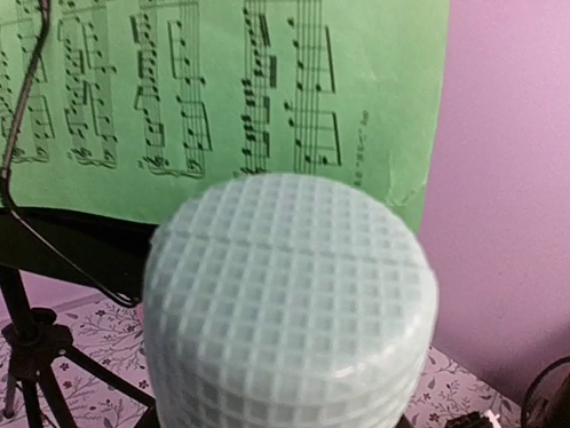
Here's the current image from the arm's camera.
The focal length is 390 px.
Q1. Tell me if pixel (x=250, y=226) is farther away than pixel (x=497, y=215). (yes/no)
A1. no

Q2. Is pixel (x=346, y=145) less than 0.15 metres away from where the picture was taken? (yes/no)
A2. yes

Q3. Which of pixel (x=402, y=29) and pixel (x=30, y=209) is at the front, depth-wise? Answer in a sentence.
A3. It's pixel (x=402, y=29).

